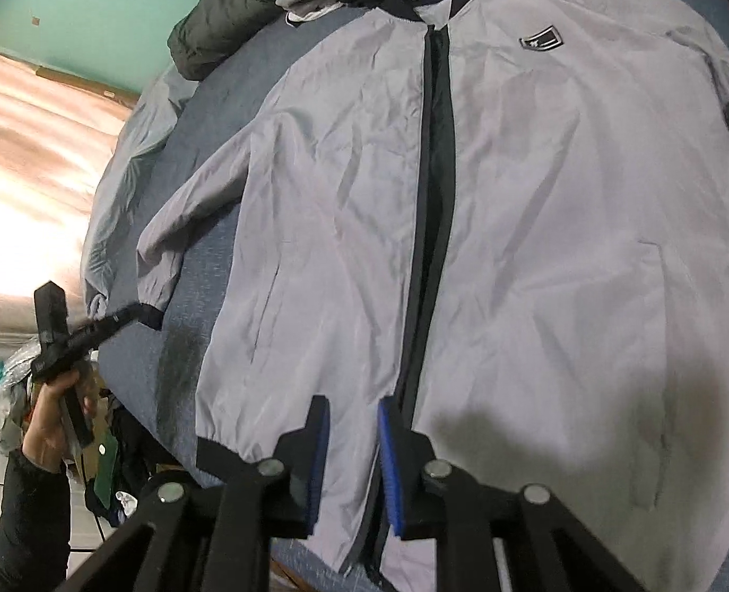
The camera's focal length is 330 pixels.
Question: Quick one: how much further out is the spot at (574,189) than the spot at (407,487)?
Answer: 9.1 cm more distance.

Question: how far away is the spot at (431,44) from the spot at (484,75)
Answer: They're about 9.5 cm apart.

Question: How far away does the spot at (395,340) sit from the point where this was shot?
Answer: It's 21.1 cm away.

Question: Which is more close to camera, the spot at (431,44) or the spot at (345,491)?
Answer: Closer: the spot at (345,491)

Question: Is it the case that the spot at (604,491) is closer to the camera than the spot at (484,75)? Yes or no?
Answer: yes

